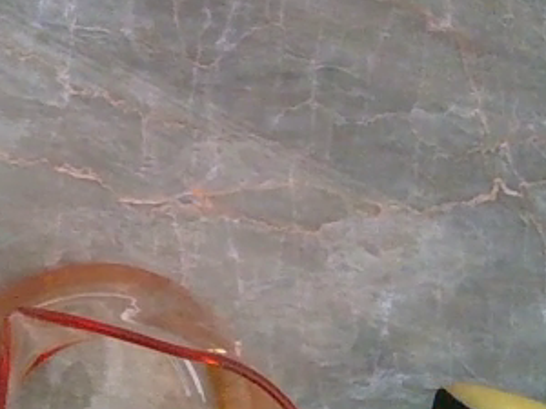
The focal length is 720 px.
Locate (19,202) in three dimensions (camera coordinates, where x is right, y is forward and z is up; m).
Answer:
(-0.080, 0.217, 0.000)

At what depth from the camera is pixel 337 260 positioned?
26.4 centimetres

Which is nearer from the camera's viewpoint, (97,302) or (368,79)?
(97,302)

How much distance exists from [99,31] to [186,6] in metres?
0.033

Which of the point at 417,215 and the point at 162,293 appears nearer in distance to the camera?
the point at 162,293

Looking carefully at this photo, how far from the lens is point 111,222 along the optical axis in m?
0.229

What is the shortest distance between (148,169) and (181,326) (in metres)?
0.053

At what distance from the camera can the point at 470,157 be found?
29.2 centimetres

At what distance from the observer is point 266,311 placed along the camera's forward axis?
0.825ft

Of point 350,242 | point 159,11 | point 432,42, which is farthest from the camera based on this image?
point 432,42

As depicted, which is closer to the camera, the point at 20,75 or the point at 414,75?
the point at 20,75

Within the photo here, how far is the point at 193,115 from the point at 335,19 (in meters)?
0.068

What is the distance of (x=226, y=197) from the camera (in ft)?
0.811

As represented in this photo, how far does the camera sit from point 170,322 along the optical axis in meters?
0.237

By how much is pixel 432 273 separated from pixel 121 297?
119 millimetres

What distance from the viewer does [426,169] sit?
28.3cm

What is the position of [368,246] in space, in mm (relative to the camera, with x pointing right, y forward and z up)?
(34, 270, -15)

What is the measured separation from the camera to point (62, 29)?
0.225m

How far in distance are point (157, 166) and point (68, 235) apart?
0.124 feet

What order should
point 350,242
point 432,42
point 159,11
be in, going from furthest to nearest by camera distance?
point 432,42 → point 350,242 → point 159,11

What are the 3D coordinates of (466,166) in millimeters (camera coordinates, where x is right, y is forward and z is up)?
(73, 291, 15)

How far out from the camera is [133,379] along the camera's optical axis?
23.0 cm

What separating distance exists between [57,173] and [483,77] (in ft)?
0.568
